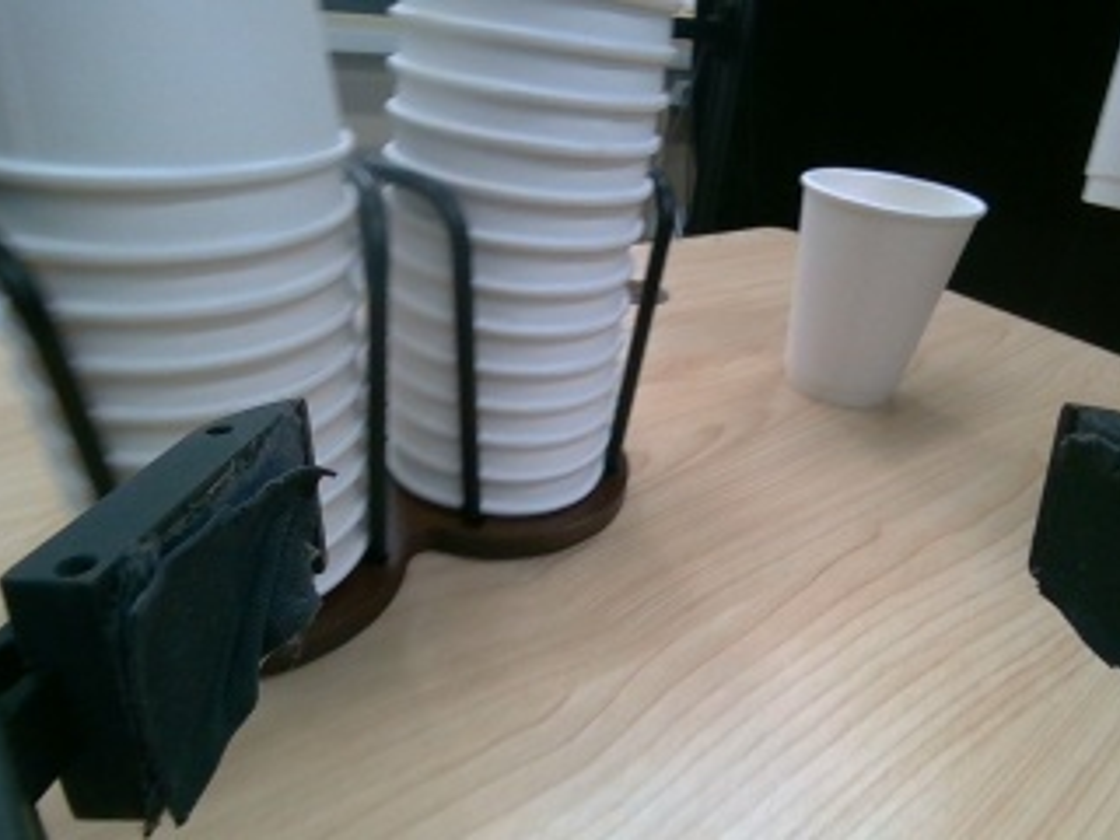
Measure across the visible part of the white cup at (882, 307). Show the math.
True size ≈ 12.4 cm
Edges: (873, 404), (895, 178)
Size in pixels = √((895 − 873)² + (404 − 178)²) = 227 px
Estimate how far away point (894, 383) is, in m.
0.409
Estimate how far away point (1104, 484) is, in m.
0.080
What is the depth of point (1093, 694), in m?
0.245
